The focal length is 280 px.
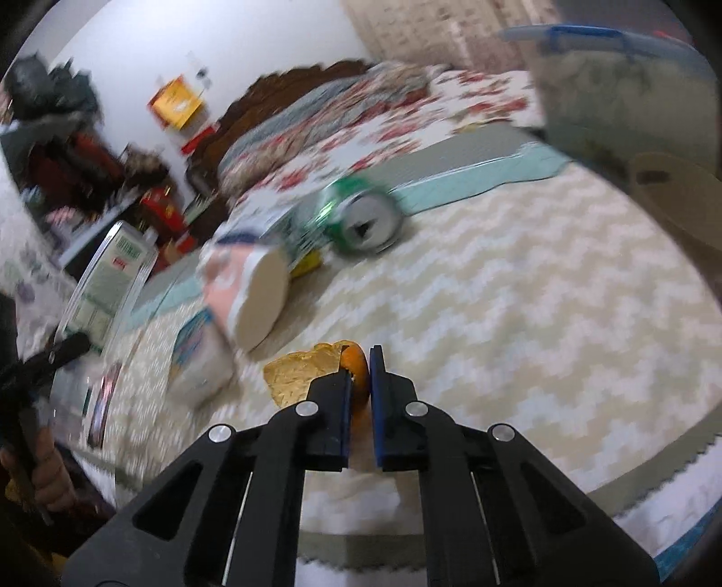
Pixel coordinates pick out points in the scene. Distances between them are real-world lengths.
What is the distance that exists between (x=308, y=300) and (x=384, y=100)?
141.0cm

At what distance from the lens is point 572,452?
0.086 meters

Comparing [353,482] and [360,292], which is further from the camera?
[360,292]

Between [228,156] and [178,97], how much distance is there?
807 millimetres

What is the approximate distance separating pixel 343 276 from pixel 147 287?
70.5 centimetres

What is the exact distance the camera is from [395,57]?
60.28 inches

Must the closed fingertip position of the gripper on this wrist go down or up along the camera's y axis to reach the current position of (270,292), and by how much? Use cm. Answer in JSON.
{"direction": "up", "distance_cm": 3.5}

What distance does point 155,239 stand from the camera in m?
1.638

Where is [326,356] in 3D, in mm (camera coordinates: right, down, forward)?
(-16, 30, 125)

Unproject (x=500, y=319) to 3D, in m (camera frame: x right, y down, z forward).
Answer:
(0.086, 0.018, 0.156)

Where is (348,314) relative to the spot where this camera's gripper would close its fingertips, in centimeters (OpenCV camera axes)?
(-1.1, -1.8, 8.5)

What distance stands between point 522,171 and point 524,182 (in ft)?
0.089

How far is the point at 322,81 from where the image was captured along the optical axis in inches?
70.52

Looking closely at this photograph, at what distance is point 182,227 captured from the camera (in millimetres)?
1755

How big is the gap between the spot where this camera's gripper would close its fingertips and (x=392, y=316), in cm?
7.0

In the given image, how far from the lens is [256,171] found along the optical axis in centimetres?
125.2

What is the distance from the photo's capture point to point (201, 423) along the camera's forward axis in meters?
0.193

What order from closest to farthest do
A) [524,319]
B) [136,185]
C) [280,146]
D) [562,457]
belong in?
[562,457] → [524,319] → [280,146] → [136,185]

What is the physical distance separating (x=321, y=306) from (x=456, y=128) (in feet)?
2.160

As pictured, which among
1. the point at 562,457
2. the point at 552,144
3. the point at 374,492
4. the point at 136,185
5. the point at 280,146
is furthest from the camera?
the point at 136,185

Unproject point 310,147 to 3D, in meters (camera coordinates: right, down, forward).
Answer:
(-0.262, -0.729, 1.283)

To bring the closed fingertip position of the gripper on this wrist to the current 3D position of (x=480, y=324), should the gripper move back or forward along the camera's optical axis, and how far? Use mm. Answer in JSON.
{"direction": "forward", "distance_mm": 31}

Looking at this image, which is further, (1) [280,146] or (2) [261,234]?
(1) [280,146]

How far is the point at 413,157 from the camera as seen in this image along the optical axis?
43.3 centimetres

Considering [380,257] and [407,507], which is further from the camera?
[380,257]

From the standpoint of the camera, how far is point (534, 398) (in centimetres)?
11.5

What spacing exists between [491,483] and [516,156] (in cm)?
36.7
